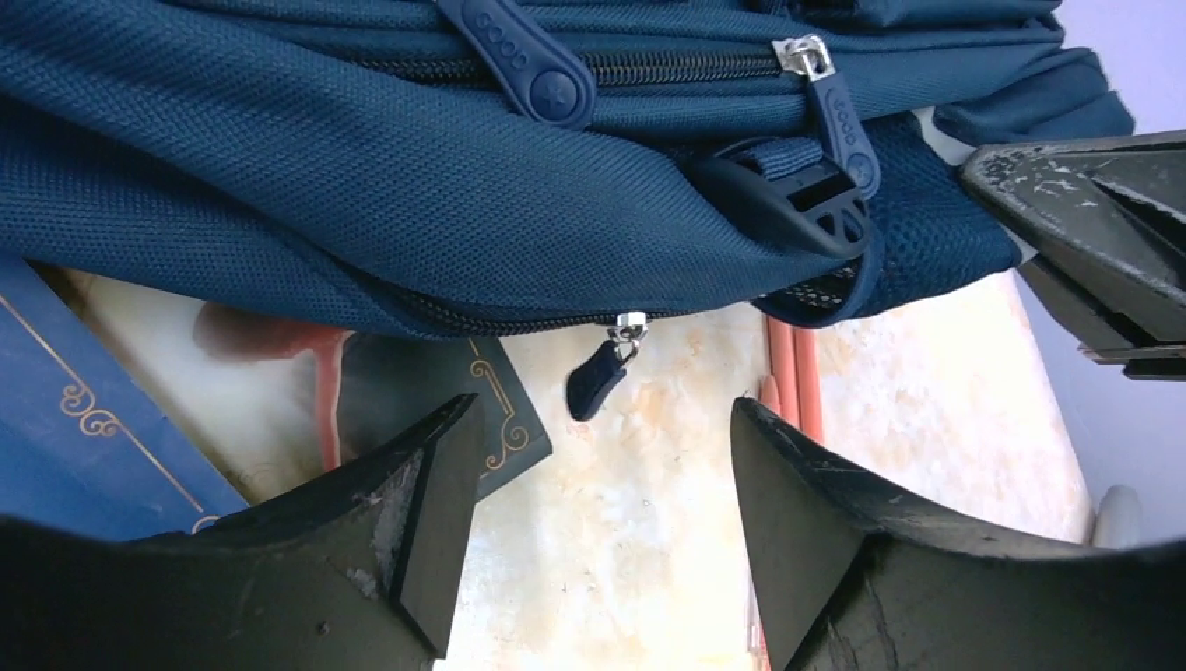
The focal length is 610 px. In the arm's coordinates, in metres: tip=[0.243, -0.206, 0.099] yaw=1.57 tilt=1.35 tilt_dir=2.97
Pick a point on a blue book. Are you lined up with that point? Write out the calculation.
Blue book: pixel (86, 421)
Spot straight below the gripper: (494, 456)
Gap right in the image ≈ -0.101 m
Gap up in the image ≈ -0.008 m, ignoring height (the point only appears above the landing spot because of the viewpoint)
Image right, in the arm's axes = (cos(yaw), sin(yaw)) = (cos(1.57), sin(1.57)) = (0.001, 1.000)
Image up, in the arm's axes = (-sin(yaw), cos(yaw)) = (-1.000, 0.001)
Move = gap right · image right + gap up · image up = -0.101 · (0.001, 1.000) + (-0.008) · (-1.000, 0.001) = (0.008, -0.101) m
New position = tip + move = (0.243, -0.206) + (0.008, -0.101) = (0.251, -0.307) m
Length of the move = √(0.008² + (-0.101)²) = 0.101 m
Lined up (within 0.02 m)? 0.101 ≥ 0.02, so no
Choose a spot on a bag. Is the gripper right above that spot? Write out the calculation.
Bag: pixel (350, 183)
Spot straight below the gripper: (494, 456)
Gap right in the image ≈ -0.073 m
Gap up in the image ≈ 0.013 m
Image right, in the arm's axes = (cos(yaw), sin(yaw)) = (cos(1.57), sin(1.57)) = (0.001, 1.000)
Image up, in the arm's axes = (-sin(yaw), cos(yaw)) = (-1.000, 0.001)
Move = gap right · image right + gap up · image up = -0.073 · (0.001, 1.000) + 0.013 · (-1.000, 0.001) = (-0.013, -0.073) m
New position = tip + move = (0.243, -0.206) + (-0.013, -0.073) = (0.230, -0.279) m
Length of the move = √((-0.013)² + (-0.073)²) = 0.074 m
Lined up (within 0.02 m)? 0.074 ≥ 0.02, so no
